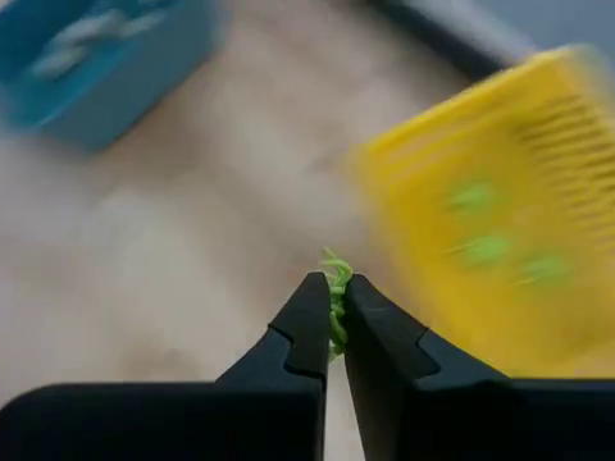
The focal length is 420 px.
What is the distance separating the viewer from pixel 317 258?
24.4 cm

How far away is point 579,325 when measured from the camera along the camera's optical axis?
0.222 m

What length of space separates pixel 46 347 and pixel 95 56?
0.191 metres

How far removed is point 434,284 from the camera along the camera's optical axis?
0.232m

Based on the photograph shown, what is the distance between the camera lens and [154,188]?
262 millimetres

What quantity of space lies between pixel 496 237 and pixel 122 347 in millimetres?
224

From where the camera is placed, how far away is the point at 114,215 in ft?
0.855

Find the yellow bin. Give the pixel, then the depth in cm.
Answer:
(538, 218), 23.2 cm

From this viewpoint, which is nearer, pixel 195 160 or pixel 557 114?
pixel 557 114

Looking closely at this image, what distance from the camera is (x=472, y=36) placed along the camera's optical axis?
0.808 feet

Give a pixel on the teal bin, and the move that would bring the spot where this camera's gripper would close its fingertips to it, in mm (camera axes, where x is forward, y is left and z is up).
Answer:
(91, 58), offset (171, 156, 135)

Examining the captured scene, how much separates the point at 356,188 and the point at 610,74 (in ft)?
0.551

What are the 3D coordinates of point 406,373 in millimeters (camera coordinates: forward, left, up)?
(63, -15, -21)

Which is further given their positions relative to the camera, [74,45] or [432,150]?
[74,45]

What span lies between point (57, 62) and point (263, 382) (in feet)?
1.001

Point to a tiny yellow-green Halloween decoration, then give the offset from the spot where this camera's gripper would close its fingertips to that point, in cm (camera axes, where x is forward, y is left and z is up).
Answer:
(336,284), offset (-0.7, 0.3, 0.5)

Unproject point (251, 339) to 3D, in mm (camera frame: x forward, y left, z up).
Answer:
(238, 32, -62)

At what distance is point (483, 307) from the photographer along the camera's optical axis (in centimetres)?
22.7

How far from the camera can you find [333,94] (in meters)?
0.262

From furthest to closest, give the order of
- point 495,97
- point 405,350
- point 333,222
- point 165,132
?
point 165,132
point 333,222
point 495,97
point 405,350
